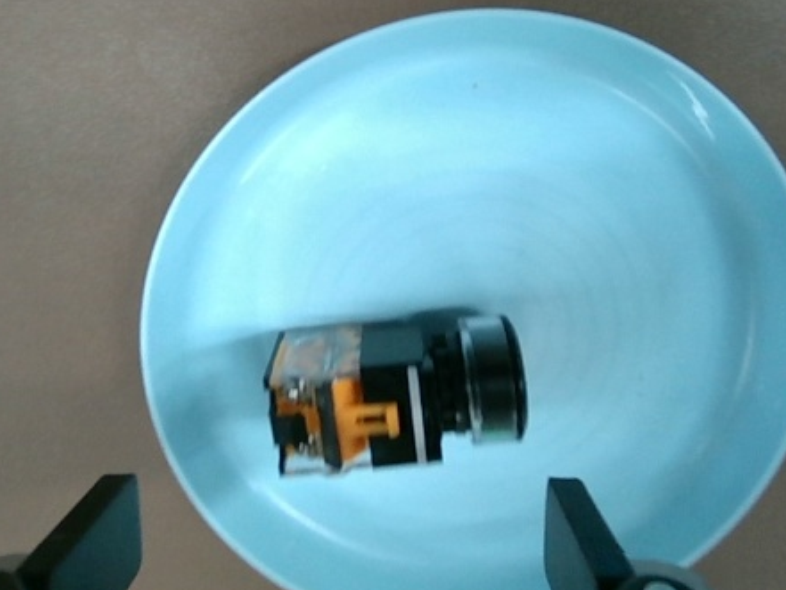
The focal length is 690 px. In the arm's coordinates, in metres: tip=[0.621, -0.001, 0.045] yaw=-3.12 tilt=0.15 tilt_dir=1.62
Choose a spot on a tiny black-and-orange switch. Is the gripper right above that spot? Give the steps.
Tiny black-and-orange switch: pixel (394, 396)
Where the gripper would land: (344, 482)
Gap right in the picture ≈ 0.014 m
Gap up in the picture ≈ 0.024 m
Picture right, in the arm's axes = (cos(yaw), sin(yaw)) = (cos(-3.12), sin(-3.12)) = (-1.000, -0.022)
Picture up, in the arm's axes = (-sin(yaw), cos(yaw)) = (0.022, -1.000)
Move = gap right × picture right + gap up × picture up = 0.014 × (-1.000, -0.022) + 0.024 × (0.022, -1.000) = (-0.013, -0.024) m
Goal = tip + move = (0.621, -0.001) + (-0.013, -0.024) = (0.608, -0.025) m
Distance to move = √((-0.013)² + (-0.024)²) = 0.027 m
Lined up (within 0.02 m)? 0.027 ≥ 0.02, so no
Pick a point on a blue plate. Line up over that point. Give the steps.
Blue plate: pixel (665, 138)
Where the gripper would land: (344, 482)
Gap right in the picture ≈ 0.088 m
Gap up in the picture ≈ 0.084 m
Picture right, in the arm's axes = (cos(yaw), sin(yaw)) = (cos(-3.12), sin(-3.12)) = (-1.000, -0.022)
Picture up, in the arm's axes = (-sin(yaw), cos(yaw)) = (0.022, -1.000)
Move = gap right × picture right + gap up × picture up = 0.088 × (-1.000, -0.022) + 0.084 × (0.022, -1.000) = (-0.086, -0.086) m
Goal = tip + move = (0.621, -0.001) + (-0.086, -0.086) = (0.535, -0.087) m
Distance to move = √((-0.086)² + (-0.086)²) = 0.122 m
Lined up to begin with (within 0.02 m)? 0.122 ≥ 0.02, so no
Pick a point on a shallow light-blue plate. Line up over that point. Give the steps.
Shallow light-blue plate: pixel (665, 191)
Where the gripper would land: (344, 482)
Gap right in the picture ≈ 0.090 m
Gap up in the picture ≈ 0.069 m
Picture right, in the arm's axes = (cos(yaw), sin(yaw)) = (cos(-3.12), sin(-3.12)) = (-1.000, -0.022)
Picture up, in the arm's axes = (-sin(yaw), cos(yaw)) = (0.022, -1.000)
Move = gap right × picture right + gap up × picture up = 0.090 × (-1.000, -0.022) + 0.069 × (0.022, -1.000) = (-0.088, -0.071) m
Goal = tip + move = (0.621, -0.001) + (-0.088, -0.071) = (0.533, -0.072) m
Distance to move = √((-0.088)² + (-0.071)²) = 0.113 m
Lined up to begin with (within 0.02 m)? 0.113 ≥ 0.02, so no
